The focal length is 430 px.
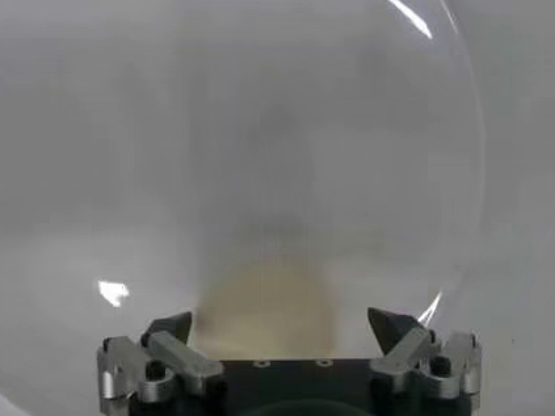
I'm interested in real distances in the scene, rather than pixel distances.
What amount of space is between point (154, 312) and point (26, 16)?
0.164 meters

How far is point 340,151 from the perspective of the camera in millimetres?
255

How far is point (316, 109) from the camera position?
24.9cm

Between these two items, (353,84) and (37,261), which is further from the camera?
(353,84)

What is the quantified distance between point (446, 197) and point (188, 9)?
18.5 centimetres

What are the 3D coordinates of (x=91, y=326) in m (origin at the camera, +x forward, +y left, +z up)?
(0.231, 0.102, -0.065)

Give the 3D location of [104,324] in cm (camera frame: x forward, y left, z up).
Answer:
(23.3, 9.6, -6.4)

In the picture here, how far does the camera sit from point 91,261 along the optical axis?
0.749 ft

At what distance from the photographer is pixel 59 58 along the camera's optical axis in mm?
214

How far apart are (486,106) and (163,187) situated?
0.680 ft

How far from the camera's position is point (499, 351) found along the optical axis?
0.989ft

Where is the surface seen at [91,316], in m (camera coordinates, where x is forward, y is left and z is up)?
(0.231, 0.102, -0.060)

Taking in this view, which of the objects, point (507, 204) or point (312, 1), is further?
point (507, 204)

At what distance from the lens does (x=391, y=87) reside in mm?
255

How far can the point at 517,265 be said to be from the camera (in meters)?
0.298

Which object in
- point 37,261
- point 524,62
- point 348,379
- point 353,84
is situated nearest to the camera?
point 348,379

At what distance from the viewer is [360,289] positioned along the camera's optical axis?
10.44 inches

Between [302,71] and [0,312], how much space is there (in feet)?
0.681

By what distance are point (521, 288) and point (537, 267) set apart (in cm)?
1.9

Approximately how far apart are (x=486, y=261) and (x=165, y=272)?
207mm

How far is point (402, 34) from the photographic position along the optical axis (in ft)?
0.823

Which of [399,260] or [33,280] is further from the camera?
[399,260]

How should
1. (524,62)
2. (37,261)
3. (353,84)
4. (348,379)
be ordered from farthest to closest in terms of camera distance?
(524,62) > (353,84) > (37,261) > (348,379)
